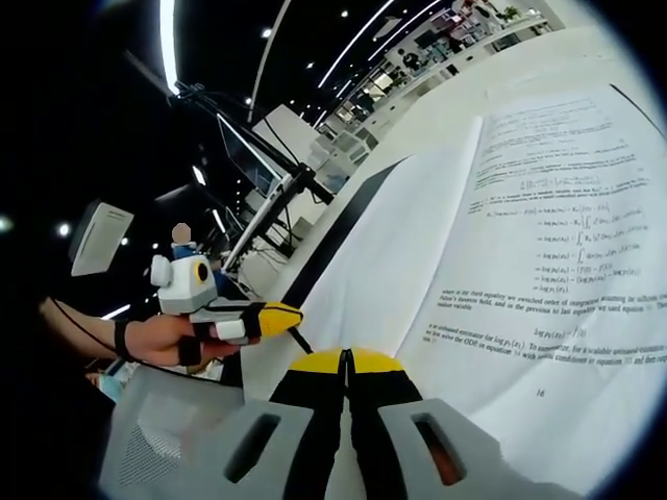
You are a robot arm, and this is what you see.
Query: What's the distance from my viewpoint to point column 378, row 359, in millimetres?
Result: 94
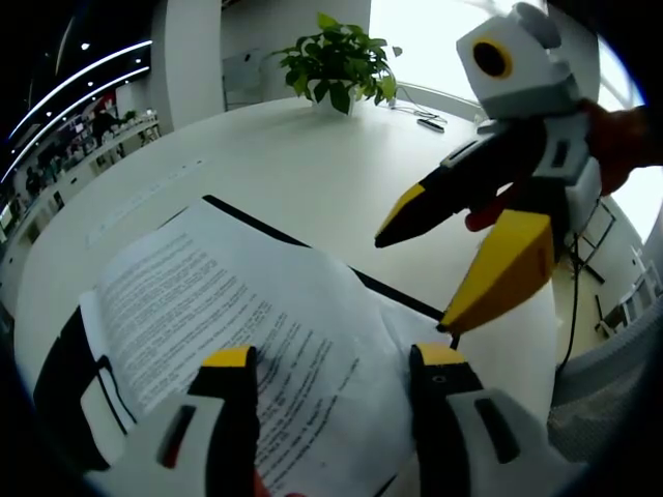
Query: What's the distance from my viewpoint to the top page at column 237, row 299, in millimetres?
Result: 142
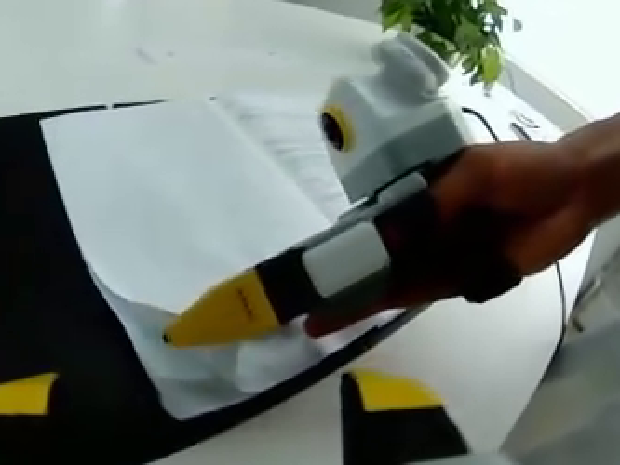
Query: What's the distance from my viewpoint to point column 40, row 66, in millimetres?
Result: 355
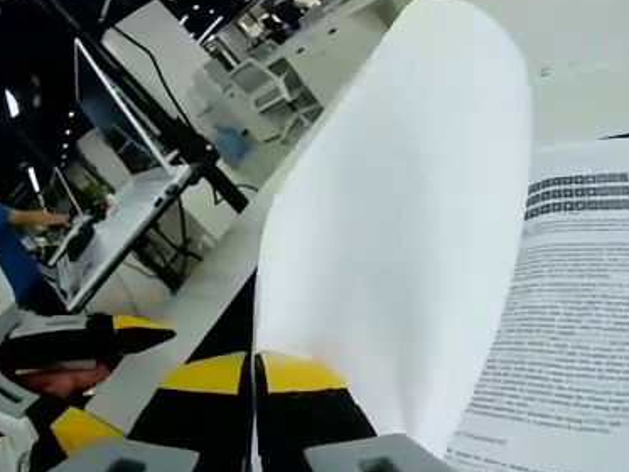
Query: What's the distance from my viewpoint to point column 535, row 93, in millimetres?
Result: 309
